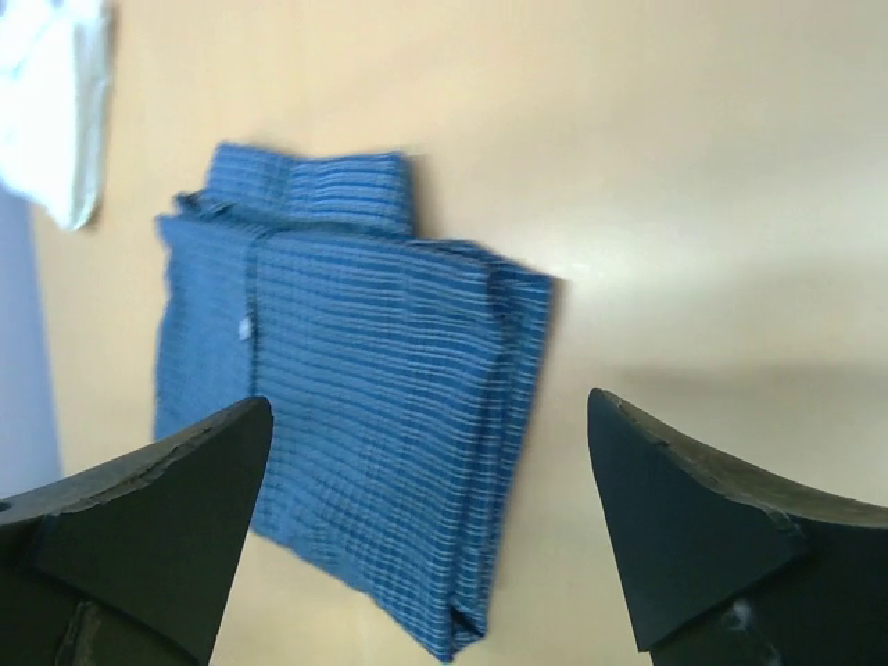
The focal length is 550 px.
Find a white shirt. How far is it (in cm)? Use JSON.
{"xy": [49, 97], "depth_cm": 48.9}
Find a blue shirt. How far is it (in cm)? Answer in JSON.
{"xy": [362, 418], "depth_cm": 30.5}
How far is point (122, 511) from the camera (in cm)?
8.1
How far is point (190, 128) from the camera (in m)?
0.420
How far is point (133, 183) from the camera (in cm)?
47.8
